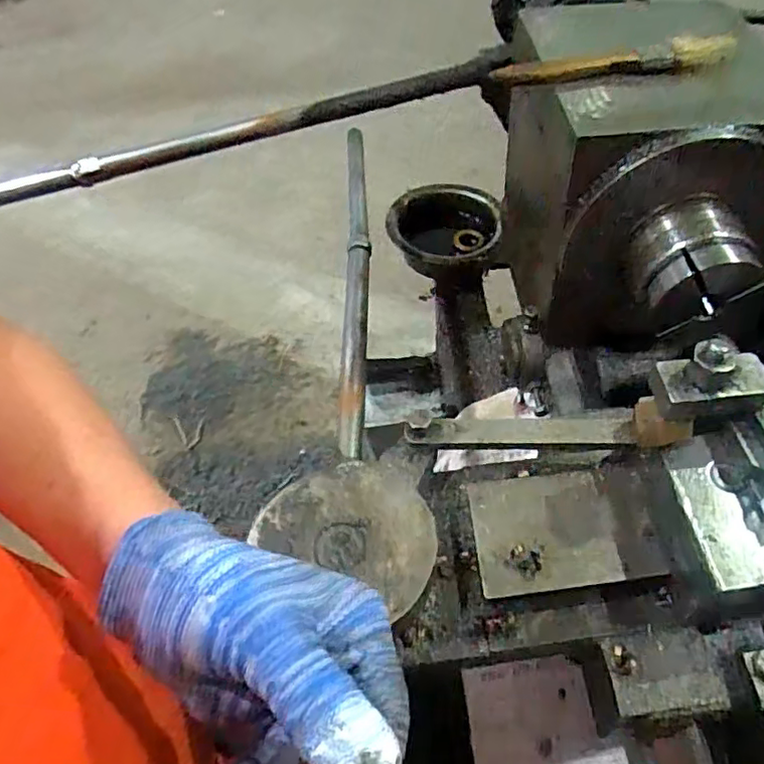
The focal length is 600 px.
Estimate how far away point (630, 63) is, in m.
0.364
